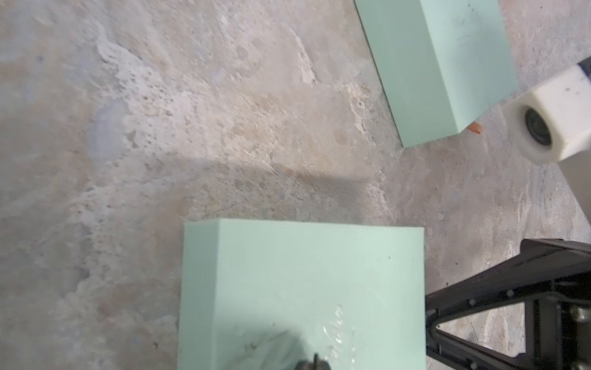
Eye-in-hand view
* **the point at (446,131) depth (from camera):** 16 cm.
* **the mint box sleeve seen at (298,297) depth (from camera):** 9 cm.
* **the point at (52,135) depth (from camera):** 10 cm.
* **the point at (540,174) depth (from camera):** 30 cm.
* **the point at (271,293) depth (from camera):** 9 cm.
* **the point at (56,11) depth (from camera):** 10 cm.
